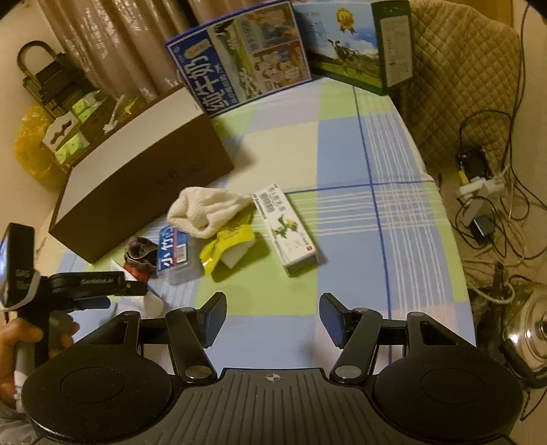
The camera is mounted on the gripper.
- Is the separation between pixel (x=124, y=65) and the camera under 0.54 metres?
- No.
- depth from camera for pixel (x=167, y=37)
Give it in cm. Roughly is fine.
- About 112 centimetres.
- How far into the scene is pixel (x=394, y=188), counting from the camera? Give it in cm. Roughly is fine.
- About 31 centimetres.
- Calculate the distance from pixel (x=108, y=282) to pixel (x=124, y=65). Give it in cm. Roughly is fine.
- About 190 centimetres.
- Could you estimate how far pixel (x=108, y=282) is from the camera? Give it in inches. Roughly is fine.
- About 8 inches.
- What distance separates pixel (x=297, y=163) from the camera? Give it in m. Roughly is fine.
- About 0.38 metres.
